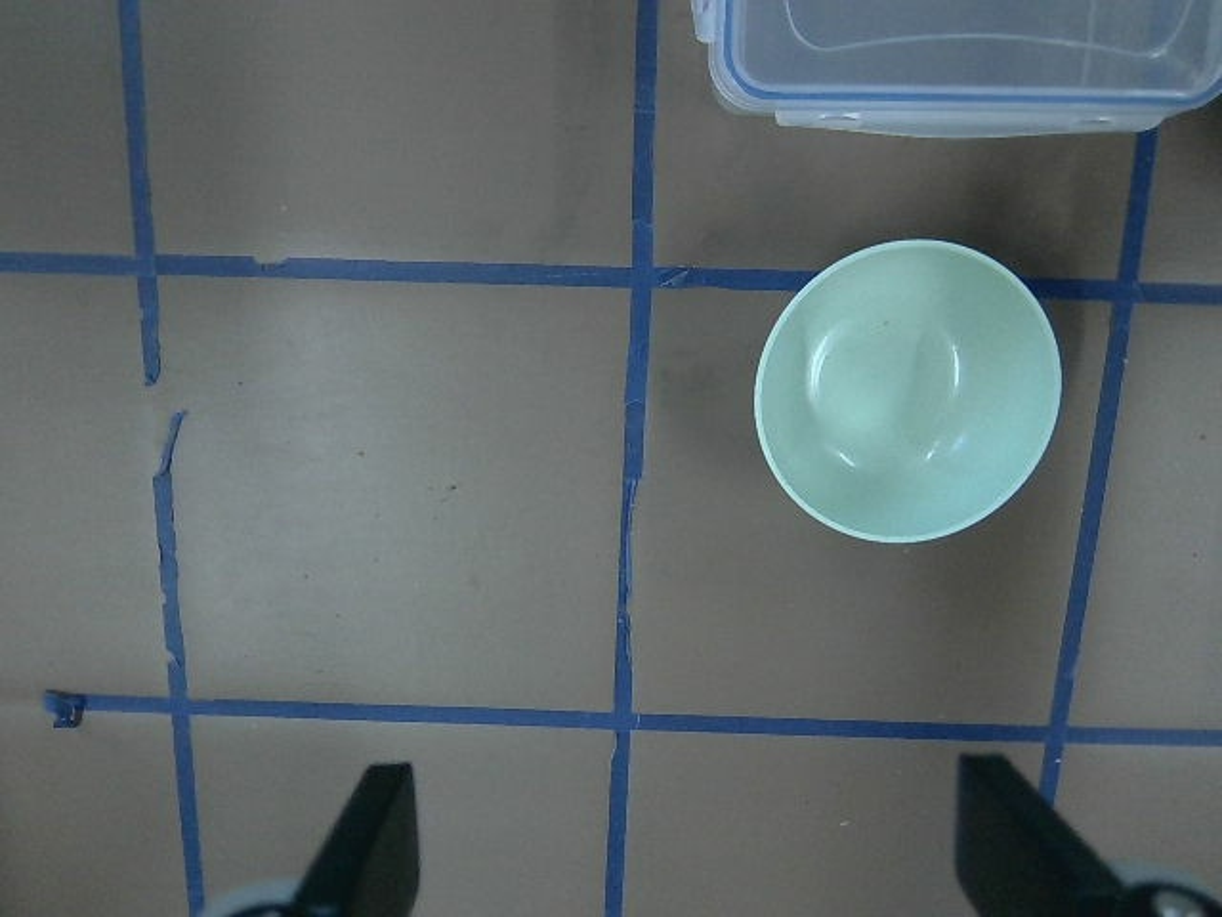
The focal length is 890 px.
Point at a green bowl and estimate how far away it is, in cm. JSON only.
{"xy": [909, 373], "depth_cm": 43.8}
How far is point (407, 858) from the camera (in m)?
0.141
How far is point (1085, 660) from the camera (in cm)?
47.7
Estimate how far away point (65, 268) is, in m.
0.439
